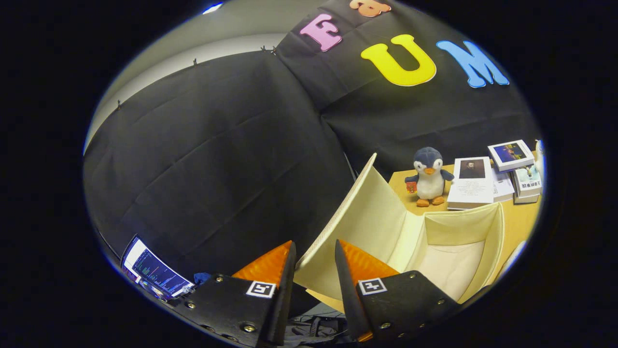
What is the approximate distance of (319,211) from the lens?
2.978 ft

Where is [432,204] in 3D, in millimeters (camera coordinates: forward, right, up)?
(479, 456, -106)

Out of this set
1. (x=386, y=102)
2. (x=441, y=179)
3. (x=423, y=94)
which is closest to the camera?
(x=441, y=179)

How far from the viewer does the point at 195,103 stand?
480mm

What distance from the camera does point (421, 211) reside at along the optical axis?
0.492 m

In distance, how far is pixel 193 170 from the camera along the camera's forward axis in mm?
499

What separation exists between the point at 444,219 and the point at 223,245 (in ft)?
2.544

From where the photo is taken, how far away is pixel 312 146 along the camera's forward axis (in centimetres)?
89.7

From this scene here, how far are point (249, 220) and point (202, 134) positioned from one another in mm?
480

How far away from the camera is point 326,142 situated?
0.966 m

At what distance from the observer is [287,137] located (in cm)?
79.1

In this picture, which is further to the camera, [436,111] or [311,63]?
[311,63]

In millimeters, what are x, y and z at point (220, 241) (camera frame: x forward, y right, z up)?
(543, -395, -301)

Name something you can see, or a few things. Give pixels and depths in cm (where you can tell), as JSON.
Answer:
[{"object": "white book", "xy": [470, 186]}, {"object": "wooden table", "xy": [520, 220]}, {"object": "lit screen", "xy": [152, 273]}, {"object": "cream fabric storage box", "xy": [475, 229]}, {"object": "plush penguin", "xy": [428, 176], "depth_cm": 43.8}]

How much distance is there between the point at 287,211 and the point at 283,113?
594 mm

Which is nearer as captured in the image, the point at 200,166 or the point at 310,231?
the point at 200,166

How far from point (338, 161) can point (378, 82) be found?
0.617 metres

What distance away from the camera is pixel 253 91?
2.182ft
